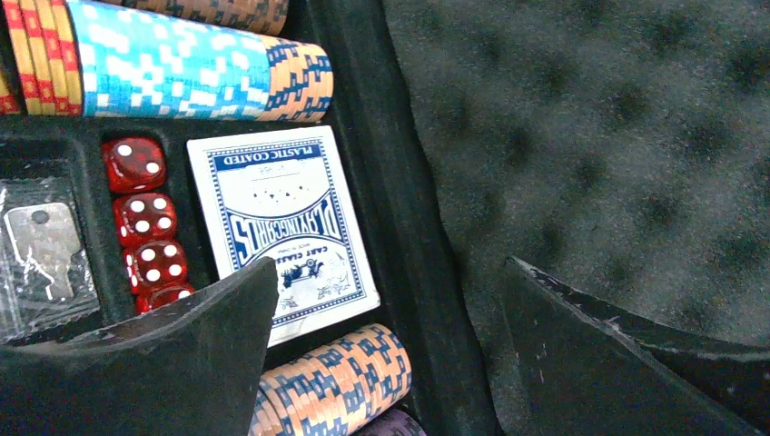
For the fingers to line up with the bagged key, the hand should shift 12 centimeters left.
